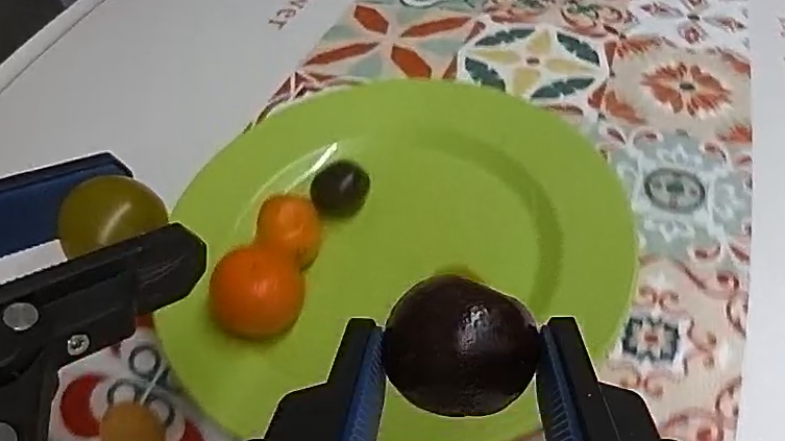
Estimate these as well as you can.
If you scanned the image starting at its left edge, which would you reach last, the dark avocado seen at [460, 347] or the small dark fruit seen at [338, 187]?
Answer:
the dark avocado
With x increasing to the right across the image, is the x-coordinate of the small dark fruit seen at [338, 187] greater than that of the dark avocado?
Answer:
no
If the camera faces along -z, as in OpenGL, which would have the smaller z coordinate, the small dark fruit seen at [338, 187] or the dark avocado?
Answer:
the small dark fruit
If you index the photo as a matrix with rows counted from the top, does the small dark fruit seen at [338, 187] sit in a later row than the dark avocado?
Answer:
no
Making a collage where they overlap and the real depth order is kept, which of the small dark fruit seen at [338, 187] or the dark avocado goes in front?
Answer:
the dark avocado
